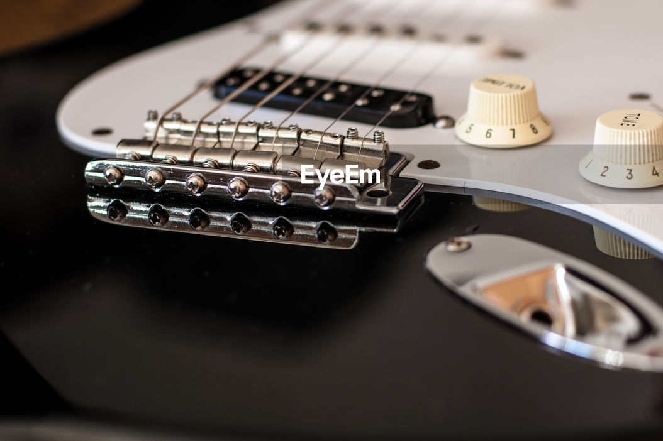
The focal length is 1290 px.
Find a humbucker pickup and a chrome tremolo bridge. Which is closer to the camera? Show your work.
Humbucker pickup: pixel (331, 98), depth ≈ 37.4 cm
Chrome tremolo bridge: pixel (249, 174), depth ≈ 32.7 cm
Compare the depths: 32.7 < 37.4
Closer: chrome tremolo bridge
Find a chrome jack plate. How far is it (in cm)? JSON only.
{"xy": [563, 302], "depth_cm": 28.8}
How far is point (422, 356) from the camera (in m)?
0.278
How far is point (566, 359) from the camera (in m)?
0.275
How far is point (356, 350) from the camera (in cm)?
28.0
